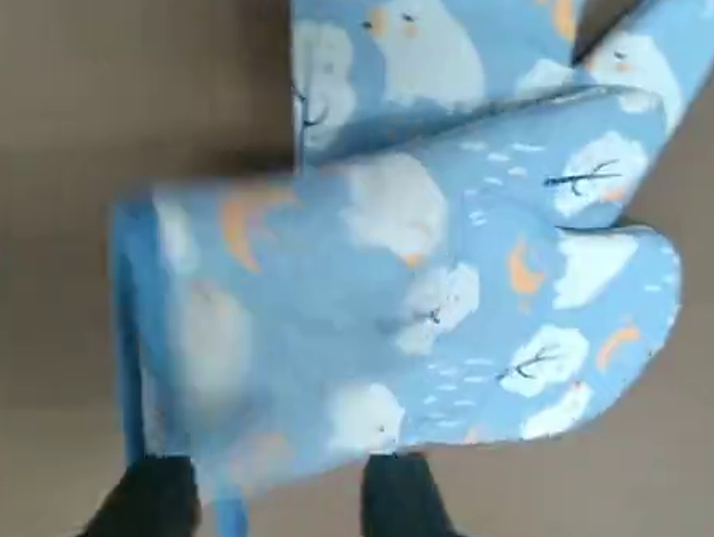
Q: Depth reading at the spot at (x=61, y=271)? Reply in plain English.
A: Looks like 26.0 centimetres.
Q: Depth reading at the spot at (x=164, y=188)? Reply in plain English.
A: Looks like 25.0 centimetres.
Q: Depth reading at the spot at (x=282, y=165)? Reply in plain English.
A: Looks like 25.6 centimetres.
